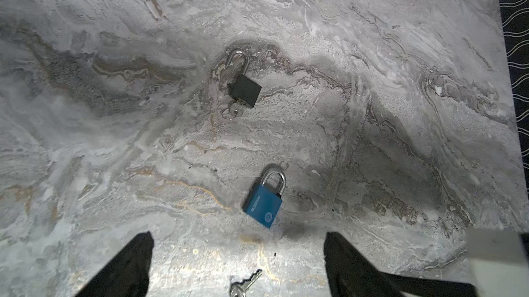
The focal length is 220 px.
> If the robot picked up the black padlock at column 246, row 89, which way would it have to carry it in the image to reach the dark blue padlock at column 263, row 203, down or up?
Down
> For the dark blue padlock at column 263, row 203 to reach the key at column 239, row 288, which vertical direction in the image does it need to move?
Down
